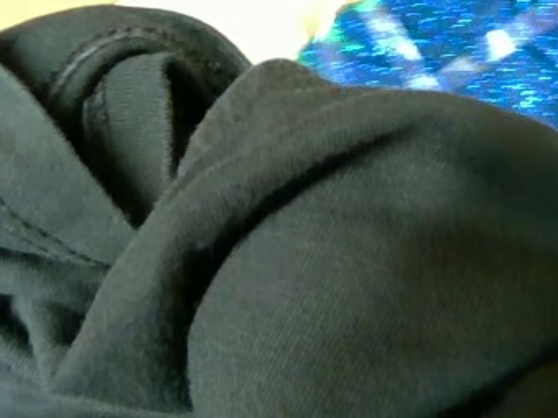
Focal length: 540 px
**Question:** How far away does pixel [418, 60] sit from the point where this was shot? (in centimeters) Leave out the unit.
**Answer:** 27.5

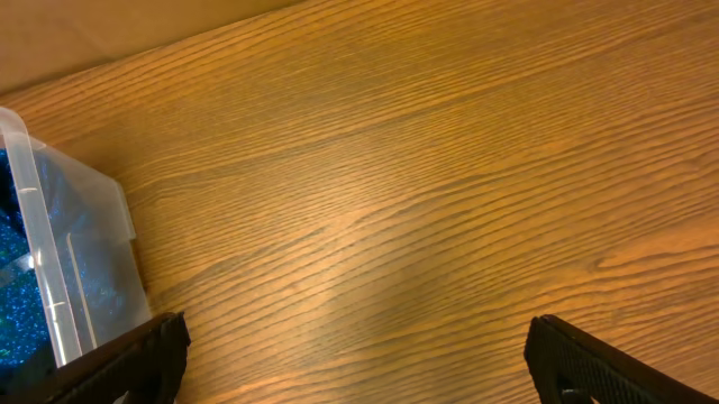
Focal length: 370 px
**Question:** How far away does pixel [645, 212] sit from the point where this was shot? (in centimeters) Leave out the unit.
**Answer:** 36.3

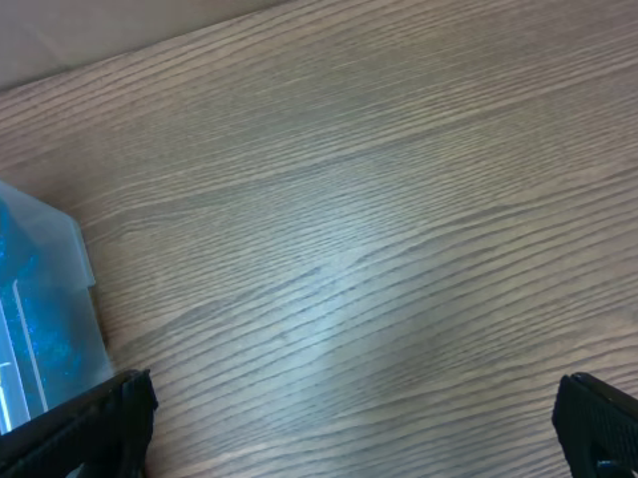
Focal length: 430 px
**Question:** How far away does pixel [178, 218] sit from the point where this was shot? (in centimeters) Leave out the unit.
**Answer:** 39.0

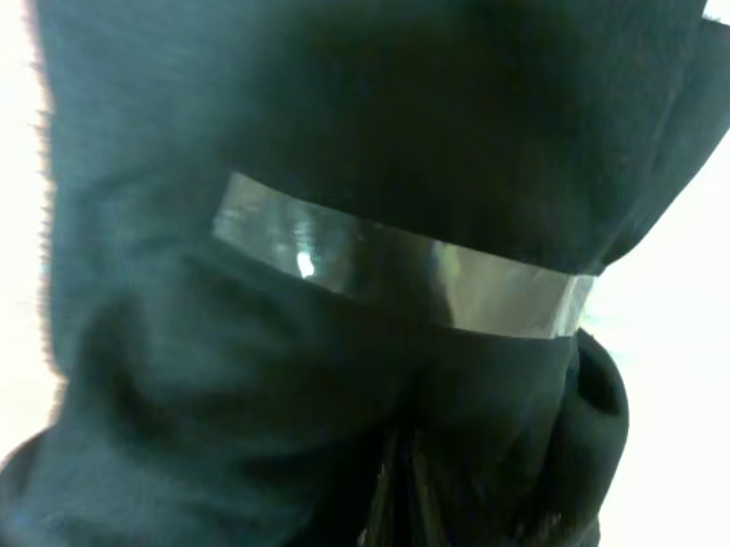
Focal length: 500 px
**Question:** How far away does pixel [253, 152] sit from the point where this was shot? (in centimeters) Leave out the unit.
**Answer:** 13.4

